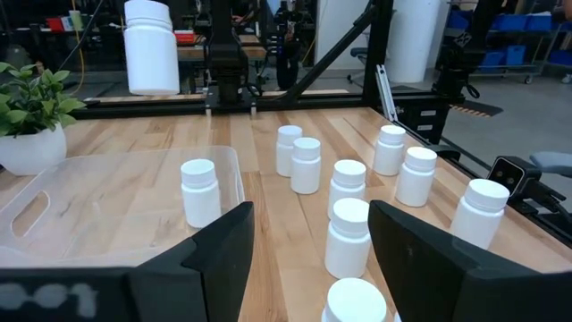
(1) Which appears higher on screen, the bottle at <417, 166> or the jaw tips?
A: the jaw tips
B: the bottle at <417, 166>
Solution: B: the bottle at <417, 166>
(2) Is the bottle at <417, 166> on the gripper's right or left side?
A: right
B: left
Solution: A: right
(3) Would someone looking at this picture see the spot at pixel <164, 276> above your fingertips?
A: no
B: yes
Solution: A: no
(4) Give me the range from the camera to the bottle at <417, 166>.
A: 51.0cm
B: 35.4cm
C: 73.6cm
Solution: B: 35.4cm
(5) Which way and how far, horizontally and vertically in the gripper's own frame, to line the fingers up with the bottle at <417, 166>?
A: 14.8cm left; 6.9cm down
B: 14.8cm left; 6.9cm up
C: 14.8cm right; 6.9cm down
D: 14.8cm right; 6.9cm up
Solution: C: 14.8cm right; 6.9cm down
